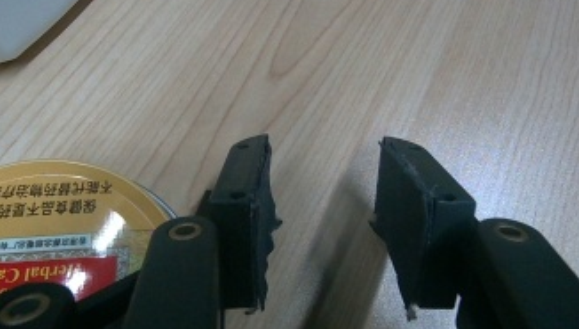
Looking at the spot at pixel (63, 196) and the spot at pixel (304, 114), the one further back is the spot at pixel (304, 114).
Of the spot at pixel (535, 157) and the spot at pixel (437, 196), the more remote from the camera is the spot at pixel (535, 157).
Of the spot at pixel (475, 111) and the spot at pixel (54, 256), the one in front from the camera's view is the spot at pixel (54, 256).
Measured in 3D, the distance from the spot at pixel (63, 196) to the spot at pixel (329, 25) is 100 mm.
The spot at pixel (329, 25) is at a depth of 136 mm.
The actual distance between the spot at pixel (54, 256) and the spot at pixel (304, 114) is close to 77 mm.
